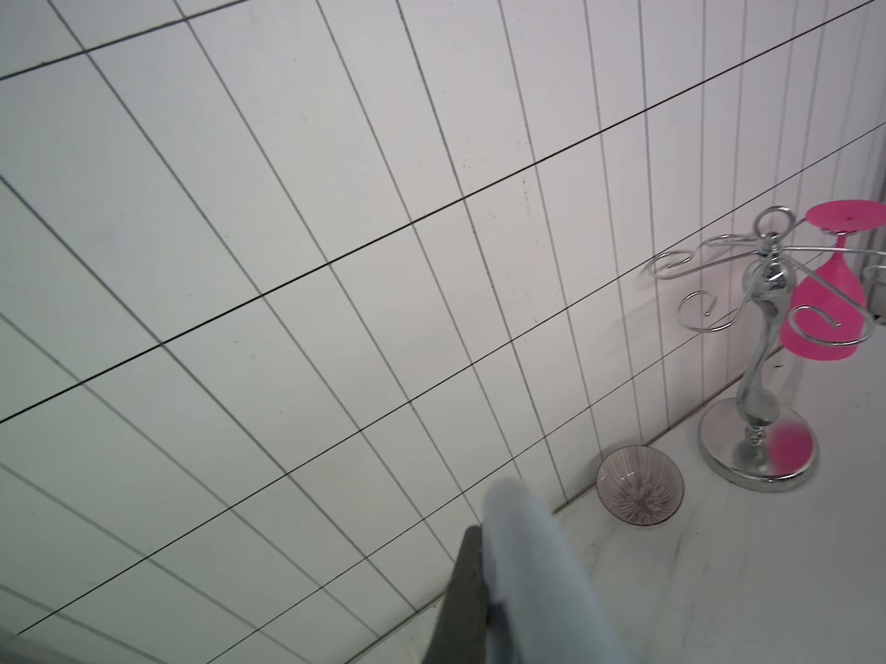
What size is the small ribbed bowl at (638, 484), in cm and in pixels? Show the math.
True span ≈ 10.4 cm
Edges: (622, 520), (658, 450)
Span in pixels = √((658 − 622)² + (520 − 450)²) = 79 px
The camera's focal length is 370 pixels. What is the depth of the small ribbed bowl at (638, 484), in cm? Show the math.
Distance = focal length × true span ÷ span in pixels = 370 × 10.4 ÷ 79 = 48.7 cm
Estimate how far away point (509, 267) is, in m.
0.39
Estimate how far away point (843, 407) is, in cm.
55.0
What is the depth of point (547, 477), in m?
0.54
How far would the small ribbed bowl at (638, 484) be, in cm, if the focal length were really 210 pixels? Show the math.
Distance = focal length × true span ÷ span in pixels = 210 × 10.4 ÷ 79 = 27.6 cm
